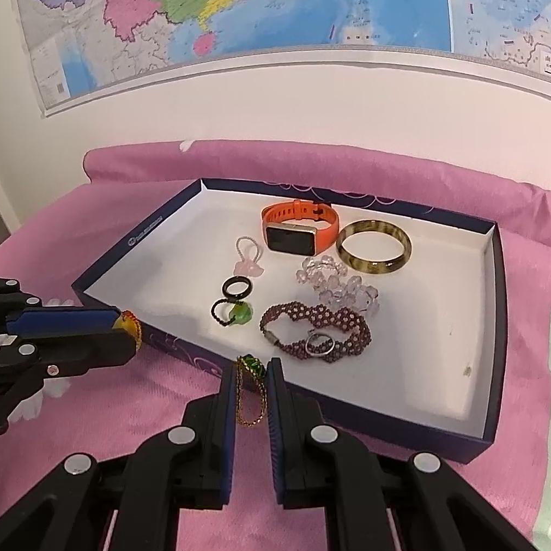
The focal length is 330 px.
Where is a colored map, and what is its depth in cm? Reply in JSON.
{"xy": [175, 11], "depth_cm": 30.1}
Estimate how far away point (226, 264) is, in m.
0.274
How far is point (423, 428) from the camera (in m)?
0.121
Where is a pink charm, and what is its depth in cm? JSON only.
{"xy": [248, 267], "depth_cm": 25.9}
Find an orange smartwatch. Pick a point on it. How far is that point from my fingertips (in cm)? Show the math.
Where the fingertips would meet: at (251, 381), depth ≈ 12.9 cm
Orange smartwatch: at (302, 240), depth ≈ 25.5 cm
Ahead = object depth - fingertip depth = 25.5 - 12.9 = 12.6 cm
Right of the fingertips ≈ 4.1 cm
Down from the fingertips ≈ -7.4 cm
Total distance = √(ahead² + right² + down²) = √(12.6² + 4.1² + (-7.4)²) = 15.2 cm
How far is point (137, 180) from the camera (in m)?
0.503
